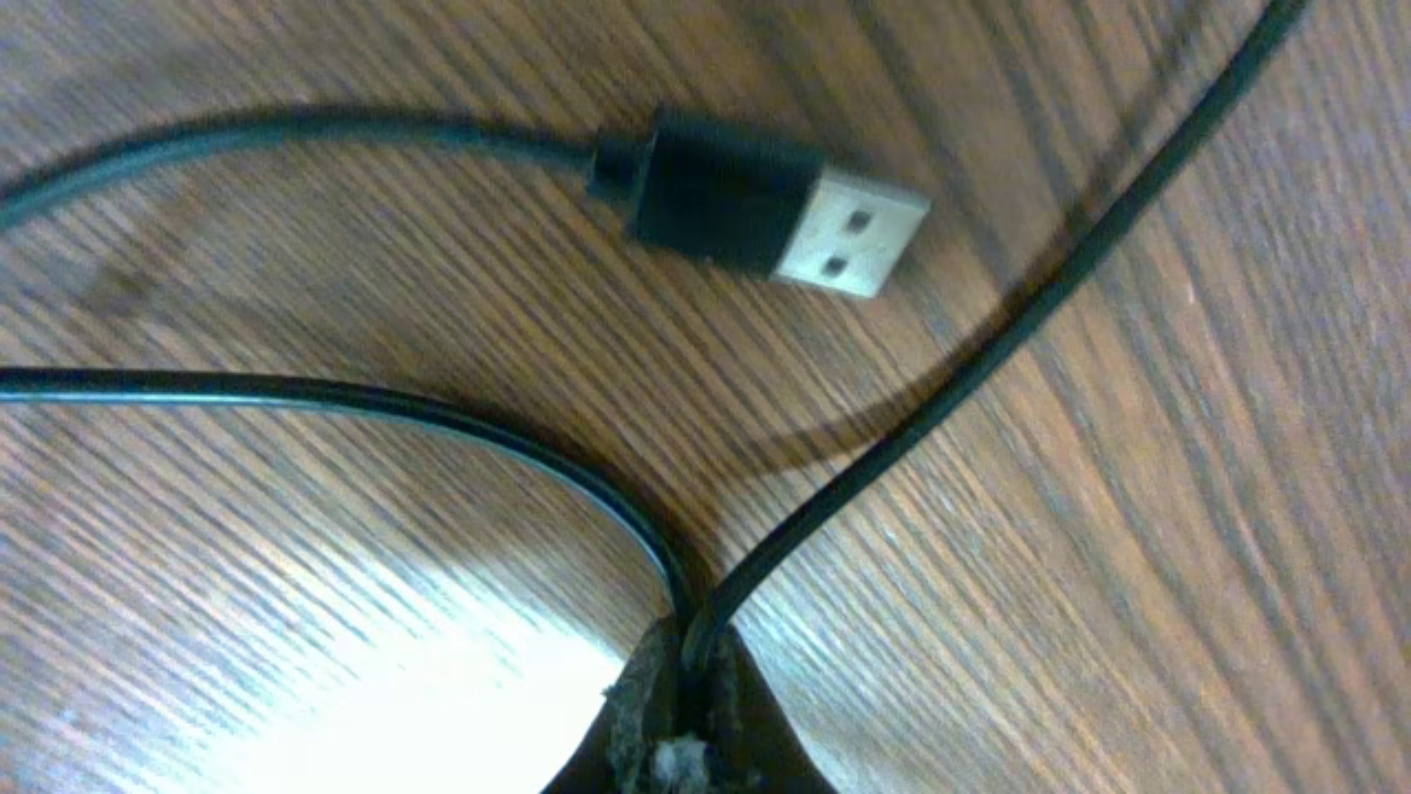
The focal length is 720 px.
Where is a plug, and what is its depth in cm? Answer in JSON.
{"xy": [733, 195], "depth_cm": 7.6}
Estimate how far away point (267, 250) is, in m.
0.07
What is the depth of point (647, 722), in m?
0.07
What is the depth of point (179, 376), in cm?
7.7
